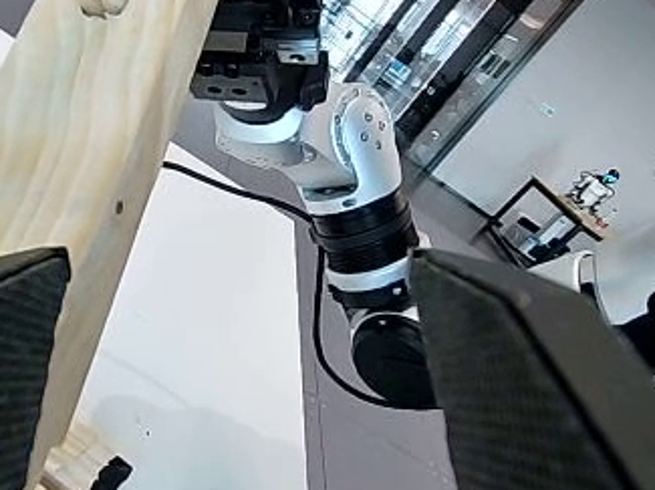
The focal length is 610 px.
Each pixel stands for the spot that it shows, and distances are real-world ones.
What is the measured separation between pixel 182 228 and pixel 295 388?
0.19 m

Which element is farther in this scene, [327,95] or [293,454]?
[293,454]

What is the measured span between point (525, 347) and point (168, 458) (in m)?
0.33

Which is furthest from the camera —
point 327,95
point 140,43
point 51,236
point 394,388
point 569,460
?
point 394,388

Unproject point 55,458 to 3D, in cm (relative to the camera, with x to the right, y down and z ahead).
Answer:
(-13.1, 10.3, 28.1)

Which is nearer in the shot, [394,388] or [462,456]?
[462,456]

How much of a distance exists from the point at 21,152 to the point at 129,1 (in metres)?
0.06

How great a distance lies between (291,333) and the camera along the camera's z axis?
568 millimetres

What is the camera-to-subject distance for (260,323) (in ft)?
1.79

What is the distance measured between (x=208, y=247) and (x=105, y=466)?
308 millimetres

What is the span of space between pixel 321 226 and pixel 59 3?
251mm

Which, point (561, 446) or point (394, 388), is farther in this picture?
point (394, 388)

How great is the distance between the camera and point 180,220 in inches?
23.31

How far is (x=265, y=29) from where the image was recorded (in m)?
0.27

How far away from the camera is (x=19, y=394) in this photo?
77mm

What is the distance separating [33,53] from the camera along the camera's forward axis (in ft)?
0.49

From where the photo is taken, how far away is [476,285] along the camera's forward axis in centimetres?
8.1

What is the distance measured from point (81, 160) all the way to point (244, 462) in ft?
1.01

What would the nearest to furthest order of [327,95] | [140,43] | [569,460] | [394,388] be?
1. [569,460]
2. [140,43]
3. [327,95]
4. [394,388]

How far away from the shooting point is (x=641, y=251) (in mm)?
312

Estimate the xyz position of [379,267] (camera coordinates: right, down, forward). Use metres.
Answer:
(0.032, 0.014, 0.391)

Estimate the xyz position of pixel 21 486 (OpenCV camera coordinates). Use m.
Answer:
(-0.042, 0.033, 0.080)

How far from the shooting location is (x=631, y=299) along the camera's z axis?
0.31 m
